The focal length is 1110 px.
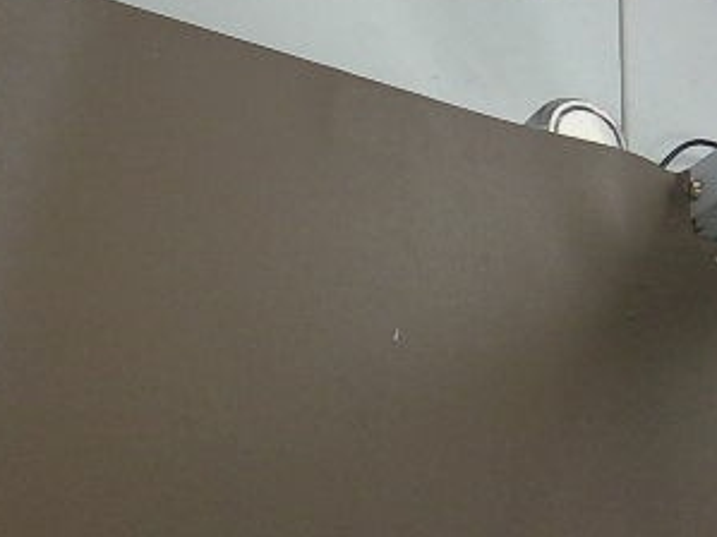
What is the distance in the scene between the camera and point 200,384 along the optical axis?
0.39 metres

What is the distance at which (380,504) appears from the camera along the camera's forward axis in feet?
1.29

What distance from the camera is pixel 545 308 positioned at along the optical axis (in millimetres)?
452

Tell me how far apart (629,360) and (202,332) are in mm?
176

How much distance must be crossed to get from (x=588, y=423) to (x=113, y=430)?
0.602 feet

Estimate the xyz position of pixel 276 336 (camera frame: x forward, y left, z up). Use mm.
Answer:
(404, 30, -25)

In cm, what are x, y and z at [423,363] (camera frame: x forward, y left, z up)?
(42.2, -2.4, -3.5)

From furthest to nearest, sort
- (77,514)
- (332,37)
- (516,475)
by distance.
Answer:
(332,37), (516,475), (77,514)

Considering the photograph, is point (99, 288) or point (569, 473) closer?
point (99, 288)

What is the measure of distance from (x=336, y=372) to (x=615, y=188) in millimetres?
160

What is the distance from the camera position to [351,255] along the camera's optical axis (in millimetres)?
428

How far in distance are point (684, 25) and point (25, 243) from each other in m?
0.48

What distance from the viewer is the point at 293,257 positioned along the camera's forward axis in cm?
41.8

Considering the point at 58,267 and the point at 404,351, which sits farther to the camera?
the point at 404,351

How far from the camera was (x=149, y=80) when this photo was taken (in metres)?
0.42

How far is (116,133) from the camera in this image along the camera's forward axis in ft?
1.34

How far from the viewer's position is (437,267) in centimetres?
44.0

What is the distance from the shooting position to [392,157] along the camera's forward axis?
45.2cm

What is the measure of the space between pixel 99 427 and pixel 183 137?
11.6 centimetres

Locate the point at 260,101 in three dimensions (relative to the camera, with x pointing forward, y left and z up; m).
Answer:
(0.438, 0.039, 0.066)

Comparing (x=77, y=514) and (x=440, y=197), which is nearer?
(x=77, y=514)

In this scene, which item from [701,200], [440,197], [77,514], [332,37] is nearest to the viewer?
[77,514]

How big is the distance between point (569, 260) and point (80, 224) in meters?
0.20
